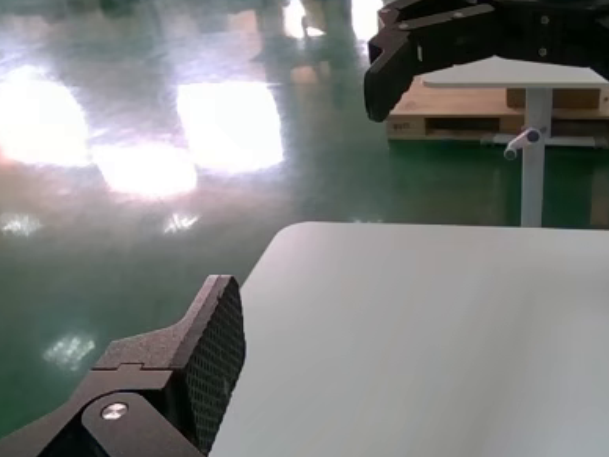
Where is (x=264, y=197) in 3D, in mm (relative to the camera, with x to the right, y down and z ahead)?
(-142, -118, 2667)

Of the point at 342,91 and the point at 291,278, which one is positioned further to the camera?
the point at 342,91

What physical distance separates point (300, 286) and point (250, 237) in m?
1.578

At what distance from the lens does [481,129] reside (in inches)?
105.32

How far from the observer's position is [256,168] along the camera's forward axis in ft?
9.401

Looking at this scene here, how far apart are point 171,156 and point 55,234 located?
64.0 centimetres

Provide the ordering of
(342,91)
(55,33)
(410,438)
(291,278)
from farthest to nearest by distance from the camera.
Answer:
(55,33)
(342,91)
(291,278)
(410,438)

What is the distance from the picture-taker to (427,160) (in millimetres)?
2831

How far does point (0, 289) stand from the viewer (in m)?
2.301

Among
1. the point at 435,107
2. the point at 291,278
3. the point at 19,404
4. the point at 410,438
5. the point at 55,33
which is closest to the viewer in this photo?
the point at 410,438

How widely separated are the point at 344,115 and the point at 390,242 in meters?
2.375

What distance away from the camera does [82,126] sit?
130.76 inches

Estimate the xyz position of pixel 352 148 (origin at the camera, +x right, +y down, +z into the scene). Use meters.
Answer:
(0.214, -0.343, 2.960)

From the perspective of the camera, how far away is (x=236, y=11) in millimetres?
4690

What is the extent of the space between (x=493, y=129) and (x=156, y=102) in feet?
5.545

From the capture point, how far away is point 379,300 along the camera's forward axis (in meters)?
0.838

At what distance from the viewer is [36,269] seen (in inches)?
93.89

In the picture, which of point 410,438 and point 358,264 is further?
point 358,264

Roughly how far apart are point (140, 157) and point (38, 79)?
121.9 centimetres

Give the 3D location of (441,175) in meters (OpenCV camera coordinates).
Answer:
(0.557, -0.216, 2.720)

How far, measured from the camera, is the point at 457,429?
66.2 cm

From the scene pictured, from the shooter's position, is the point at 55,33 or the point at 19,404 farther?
the point at 55,33

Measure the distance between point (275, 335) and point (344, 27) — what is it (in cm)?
383.9
